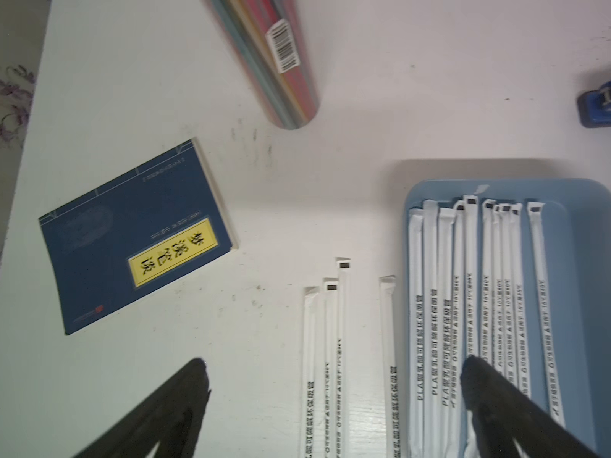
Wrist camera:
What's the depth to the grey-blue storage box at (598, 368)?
9.2 inches.
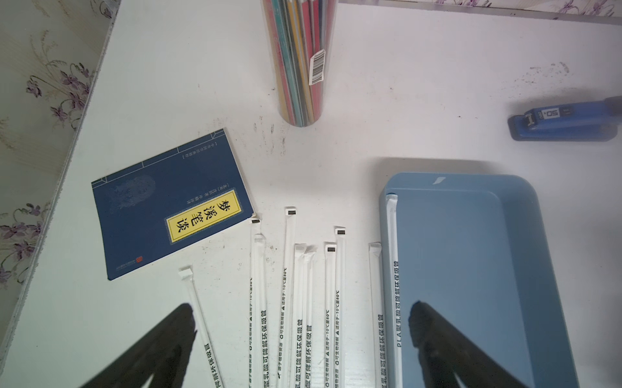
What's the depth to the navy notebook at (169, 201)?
11.2 inches.
